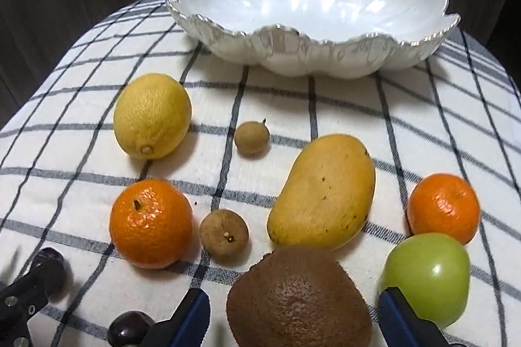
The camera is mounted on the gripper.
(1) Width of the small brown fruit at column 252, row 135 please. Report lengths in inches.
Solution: 0.9 inches
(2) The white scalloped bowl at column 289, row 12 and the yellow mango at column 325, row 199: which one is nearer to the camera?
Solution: the yellow mango
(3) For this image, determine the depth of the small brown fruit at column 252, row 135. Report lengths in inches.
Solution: 7.4 inches
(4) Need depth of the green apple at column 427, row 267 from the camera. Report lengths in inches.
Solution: 4.7 inches
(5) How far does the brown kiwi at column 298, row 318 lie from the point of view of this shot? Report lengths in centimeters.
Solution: 10.2 centimeters
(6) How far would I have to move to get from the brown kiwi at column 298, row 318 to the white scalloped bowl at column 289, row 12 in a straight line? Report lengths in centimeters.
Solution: 33.9 centimeters
